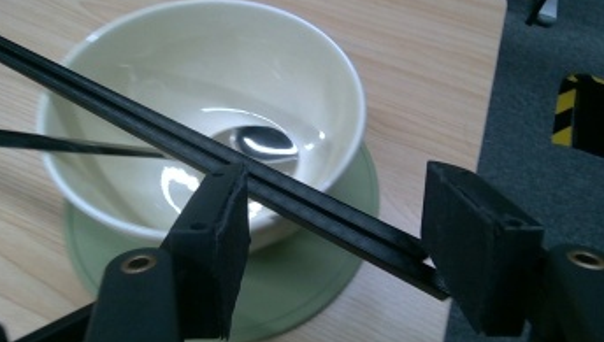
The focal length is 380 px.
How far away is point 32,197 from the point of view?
194mm

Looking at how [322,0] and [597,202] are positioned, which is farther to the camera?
[597,202]

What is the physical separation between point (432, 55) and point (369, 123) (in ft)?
0.280

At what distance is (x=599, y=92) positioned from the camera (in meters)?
1.186

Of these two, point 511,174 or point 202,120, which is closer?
point 202,120

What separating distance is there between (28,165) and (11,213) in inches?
1.11

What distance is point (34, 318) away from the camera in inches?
6.47

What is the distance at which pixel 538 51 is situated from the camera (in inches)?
51.34

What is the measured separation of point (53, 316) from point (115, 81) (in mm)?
105

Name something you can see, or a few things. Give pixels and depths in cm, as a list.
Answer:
- bowl (195, 111): 20.1 cm

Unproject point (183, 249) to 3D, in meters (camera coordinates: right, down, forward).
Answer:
(-0.021, 0.014, 0.067)

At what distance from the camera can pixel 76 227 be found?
0.183 metres

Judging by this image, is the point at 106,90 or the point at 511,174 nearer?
the point at 106,90

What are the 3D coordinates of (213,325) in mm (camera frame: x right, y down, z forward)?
(-16, 28, 71)

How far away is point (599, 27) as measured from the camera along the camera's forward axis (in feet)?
4.627

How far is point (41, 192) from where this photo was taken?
19.6 centimetres

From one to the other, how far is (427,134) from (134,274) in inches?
8.08

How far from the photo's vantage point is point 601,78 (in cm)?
125.5
